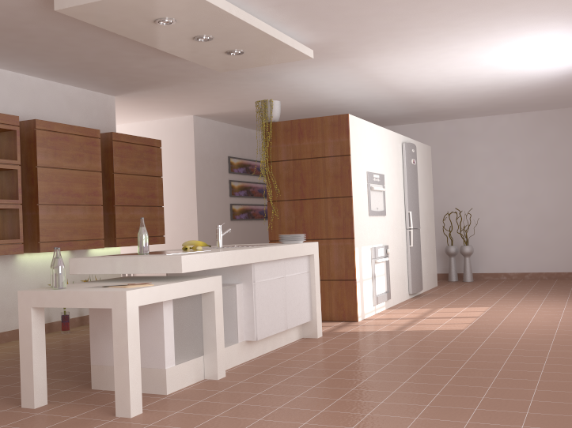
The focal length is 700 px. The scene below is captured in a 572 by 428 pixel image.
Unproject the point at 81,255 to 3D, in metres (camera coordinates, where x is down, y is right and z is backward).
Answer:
(0.43, -2.13, -7.25)

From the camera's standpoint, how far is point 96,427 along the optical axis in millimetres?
3392

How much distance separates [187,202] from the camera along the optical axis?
948 cm

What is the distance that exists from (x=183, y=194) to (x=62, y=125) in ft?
10.2

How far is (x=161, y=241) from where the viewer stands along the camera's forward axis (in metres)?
7.96

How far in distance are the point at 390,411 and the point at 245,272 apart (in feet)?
5.72

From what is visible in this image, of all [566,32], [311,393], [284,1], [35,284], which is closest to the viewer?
[311,393]

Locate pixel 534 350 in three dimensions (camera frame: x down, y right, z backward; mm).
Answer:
(954, 1736, -4972)

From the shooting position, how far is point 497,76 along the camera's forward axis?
308 inches

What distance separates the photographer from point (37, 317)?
385 centimetres

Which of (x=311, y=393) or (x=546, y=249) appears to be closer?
(x=311, y=393)

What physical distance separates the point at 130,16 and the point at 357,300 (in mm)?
3505

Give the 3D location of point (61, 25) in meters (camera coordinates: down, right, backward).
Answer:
(-1.40, -1.66, -5.13)

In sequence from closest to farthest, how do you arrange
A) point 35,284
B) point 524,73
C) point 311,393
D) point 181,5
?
point 311,393
point 181,5
point 35,284
point 524,73

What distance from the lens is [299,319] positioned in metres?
5.60

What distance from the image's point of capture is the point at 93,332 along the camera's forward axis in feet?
13.9

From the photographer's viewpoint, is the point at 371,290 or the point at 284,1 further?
the point at 371,290

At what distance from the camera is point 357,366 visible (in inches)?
182

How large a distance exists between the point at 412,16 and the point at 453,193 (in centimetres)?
600

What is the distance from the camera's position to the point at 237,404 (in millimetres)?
3740

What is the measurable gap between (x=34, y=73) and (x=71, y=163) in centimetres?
93

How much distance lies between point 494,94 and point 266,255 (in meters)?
5.13
